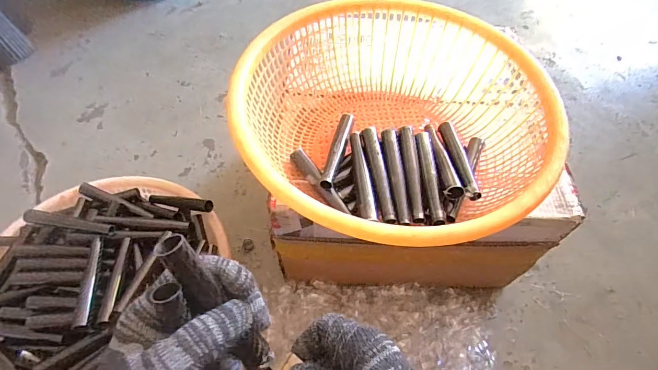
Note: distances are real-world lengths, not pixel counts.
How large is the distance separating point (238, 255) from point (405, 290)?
0.35 metres

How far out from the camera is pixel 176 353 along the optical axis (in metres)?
0.21

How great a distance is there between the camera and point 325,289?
2.236 ft

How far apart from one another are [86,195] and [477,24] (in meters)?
0.72

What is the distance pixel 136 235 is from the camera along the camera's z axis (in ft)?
2.14

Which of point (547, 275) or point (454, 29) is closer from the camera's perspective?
point (454, 29)

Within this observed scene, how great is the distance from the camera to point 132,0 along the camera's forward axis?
1.21m

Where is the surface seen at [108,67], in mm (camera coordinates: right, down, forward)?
(-606, -324, 1067)

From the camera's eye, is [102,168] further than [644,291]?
Yes

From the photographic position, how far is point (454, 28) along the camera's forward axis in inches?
21.98

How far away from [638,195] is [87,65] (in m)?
1.48

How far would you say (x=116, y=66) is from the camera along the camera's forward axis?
107.0cm

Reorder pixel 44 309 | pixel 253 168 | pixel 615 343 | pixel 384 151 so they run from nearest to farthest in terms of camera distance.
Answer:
pixel 253 168
pixel 384 151
pixel 44 309
pixel 615 343

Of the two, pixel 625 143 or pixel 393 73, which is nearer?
pixel 393 73

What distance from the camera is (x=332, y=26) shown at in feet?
1.88

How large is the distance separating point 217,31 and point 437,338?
1.03 m

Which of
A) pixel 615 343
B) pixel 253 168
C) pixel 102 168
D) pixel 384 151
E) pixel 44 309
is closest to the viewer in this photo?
pixel 253 168

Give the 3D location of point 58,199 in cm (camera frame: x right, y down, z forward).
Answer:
(-49.0, 2.7, 70.1)

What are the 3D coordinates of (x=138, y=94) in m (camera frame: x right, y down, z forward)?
(-0.504, -0.239, 1.018)

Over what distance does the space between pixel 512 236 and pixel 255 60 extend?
455 mm

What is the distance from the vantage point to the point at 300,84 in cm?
58.6

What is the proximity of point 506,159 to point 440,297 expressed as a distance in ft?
1.05

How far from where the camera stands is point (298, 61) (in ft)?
1.86
